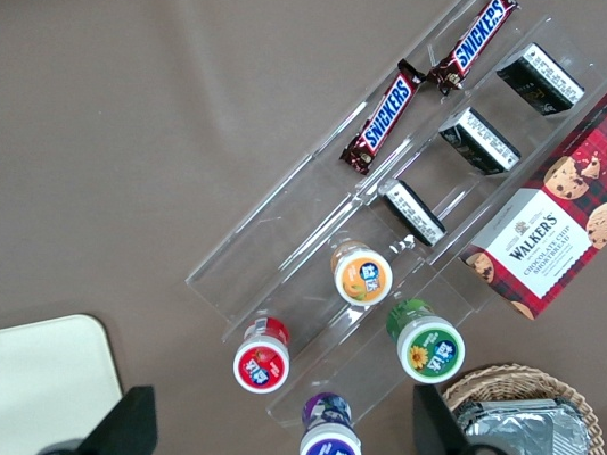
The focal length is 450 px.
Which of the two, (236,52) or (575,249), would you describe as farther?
(236,52)

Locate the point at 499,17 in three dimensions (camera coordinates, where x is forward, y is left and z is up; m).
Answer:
(0.487, -0.211, 0.227)

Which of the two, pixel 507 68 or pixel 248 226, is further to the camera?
pixel 248 226

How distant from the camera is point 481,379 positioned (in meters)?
0.556

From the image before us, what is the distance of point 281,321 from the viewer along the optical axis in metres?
0.540

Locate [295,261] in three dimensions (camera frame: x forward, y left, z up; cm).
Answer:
(57.0, 1.0, -4.2)

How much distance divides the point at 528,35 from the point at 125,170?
0.507 m

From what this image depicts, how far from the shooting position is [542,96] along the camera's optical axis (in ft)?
1.427

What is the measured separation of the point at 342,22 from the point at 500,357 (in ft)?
1.553

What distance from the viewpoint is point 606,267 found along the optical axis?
574 millimetres

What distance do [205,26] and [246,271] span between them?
0.301 metres

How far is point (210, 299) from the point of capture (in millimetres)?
581

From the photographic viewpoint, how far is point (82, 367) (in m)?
0.585

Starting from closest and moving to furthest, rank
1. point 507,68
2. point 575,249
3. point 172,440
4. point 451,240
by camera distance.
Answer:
point 575,249
point 507,68
point 451,240
point 172,440

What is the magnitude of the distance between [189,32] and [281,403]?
0.471 meters

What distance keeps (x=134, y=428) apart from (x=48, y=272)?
1.729ft

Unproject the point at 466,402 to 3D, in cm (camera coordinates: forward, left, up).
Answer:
(54.1, -19.8, -21.2)

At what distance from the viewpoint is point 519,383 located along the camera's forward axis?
1.809ft

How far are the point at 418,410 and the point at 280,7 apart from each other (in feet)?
1.736

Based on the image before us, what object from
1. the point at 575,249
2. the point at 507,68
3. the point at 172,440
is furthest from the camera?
the point at 172,440

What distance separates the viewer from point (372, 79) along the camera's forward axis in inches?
21.93

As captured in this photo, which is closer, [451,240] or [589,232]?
[589,232]

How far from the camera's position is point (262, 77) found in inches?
21.91
